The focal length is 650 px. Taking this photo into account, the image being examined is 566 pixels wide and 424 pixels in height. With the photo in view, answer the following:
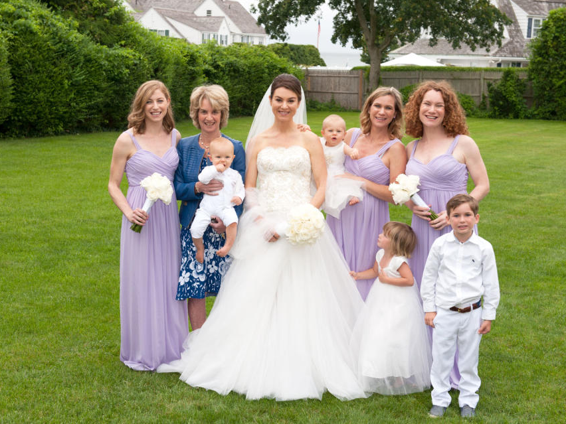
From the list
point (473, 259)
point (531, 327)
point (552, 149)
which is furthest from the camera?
point (552, 149)

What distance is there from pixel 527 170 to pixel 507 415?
12271 mm

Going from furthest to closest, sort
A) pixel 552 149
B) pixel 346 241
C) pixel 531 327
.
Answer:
pixel 552 149 → pixel 531 327 → pixel 346 241

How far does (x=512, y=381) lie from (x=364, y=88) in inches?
1281

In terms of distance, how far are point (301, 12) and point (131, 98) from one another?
18.6 m

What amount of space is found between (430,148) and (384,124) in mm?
429

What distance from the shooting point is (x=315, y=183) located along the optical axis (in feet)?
16.9

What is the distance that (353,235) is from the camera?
17.6 ft

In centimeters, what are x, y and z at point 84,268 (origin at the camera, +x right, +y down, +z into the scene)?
(-242, 69, 796)

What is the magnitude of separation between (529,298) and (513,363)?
188 centimetres

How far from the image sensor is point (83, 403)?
4650 mm

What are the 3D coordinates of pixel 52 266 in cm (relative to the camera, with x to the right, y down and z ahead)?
(-281, 67, 799)

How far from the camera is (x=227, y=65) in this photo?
91.7 ft

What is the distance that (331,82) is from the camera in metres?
36.5

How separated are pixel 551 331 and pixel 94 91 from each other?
16.5m

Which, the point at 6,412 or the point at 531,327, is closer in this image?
the point at 6,412

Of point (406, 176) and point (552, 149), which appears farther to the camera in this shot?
point (552, 149)

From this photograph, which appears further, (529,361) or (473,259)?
(529,361)

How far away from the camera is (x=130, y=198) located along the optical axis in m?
5.23

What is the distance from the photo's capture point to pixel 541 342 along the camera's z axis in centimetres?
606

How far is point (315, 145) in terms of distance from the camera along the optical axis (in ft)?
16.6

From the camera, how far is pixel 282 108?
16.1ft

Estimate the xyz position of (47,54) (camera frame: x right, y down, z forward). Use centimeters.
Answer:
(-645, -432, 1793)
